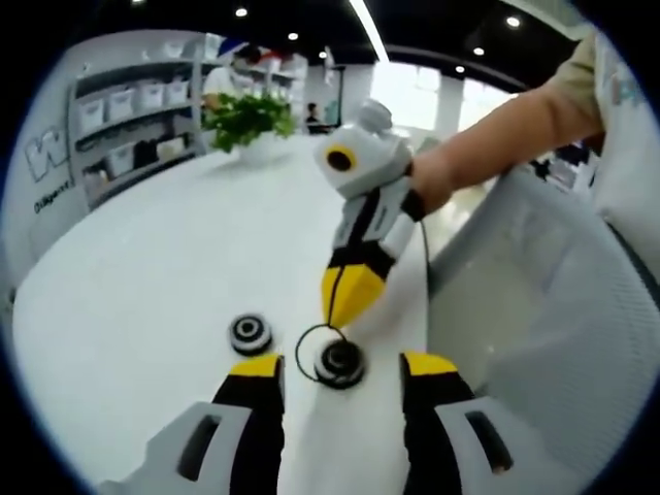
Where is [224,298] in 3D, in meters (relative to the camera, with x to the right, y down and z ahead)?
(-0.135, 0.053, 0.232)

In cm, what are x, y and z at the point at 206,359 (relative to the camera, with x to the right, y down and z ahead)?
(-12.7, 10.3, 16.7)

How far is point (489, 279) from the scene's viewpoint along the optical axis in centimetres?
21.4

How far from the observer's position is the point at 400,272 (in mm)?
289

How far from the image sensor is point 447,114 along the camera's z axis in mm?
3690

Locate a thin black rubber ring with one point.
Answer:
(296,356)

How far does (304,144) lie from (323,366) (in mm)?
1257

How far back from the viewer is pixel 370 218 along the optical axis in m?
0.199

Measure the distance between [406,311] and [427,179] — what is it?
0.145 metres

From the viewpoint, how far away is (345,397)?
0.155m

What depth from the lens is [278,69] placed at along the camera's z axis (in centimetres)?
261.6

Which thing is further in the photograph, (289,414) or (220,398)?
(289,414)

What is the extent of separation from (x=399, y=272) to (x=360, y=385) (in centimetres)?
16.5

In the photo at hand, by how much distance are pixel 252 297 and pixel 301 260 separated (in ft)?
0.293

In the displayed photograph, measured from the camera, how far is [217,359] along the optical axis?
0.556 ft

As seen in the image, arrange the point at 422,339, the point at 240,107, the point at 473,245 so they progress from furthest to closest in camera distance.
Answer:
the point at 240,107
the point at 473,245
the point at 422,339

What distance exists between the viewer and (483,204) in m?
0.240
